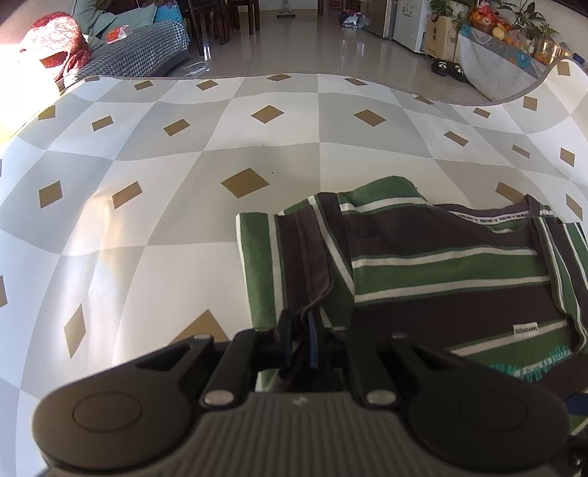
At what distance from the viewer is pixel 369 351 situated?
84 mm

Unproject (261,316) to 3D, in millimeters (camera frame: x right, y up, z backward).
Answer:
(-26, -43, -181)

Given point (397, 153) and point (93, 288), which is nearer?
point (93, 288)

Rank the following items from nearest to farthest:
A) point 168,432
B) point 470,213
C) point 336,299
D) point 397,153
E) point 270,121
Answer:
point 168,432
point 336,299
point 470,213
point 397,153
point 270,121

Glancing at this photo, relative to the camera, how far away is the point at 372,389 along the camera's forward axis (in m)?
0.060

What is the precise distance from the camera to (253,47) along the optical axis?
5.565 feet

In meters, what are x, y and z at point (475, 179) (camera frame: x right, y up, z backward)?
(0.237, 0.099, -0.305)

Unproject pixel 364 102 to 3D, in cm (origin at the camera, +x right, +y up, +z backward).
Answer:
(11.9, 28.2, -44.5)

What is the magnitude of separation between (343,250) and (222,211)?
128mm

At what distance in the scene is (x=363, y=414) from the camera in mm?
52

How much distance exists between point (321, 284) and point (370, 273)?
0.039 metres

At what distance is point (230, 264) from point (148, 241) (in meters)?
0.100

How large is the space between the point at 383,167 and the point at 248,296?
9.51 inches

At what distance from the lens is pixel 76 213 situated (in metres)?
0.298

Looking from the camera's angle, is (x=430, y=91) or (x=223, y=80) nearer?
(x=223, y=80)

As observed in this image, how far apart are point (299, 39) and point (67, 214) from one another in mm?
2463

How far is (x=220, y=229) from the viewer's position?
24.6cm

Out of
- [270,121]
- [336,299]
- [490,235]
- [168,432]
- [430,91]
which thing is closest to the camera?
[168,432]

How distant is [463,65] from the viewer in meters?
1.302

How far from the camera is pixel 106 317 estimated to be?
201 millimetres

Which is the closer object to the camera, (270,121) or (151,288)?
(151,288)

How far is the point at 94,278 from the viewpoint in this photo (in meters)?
0.231
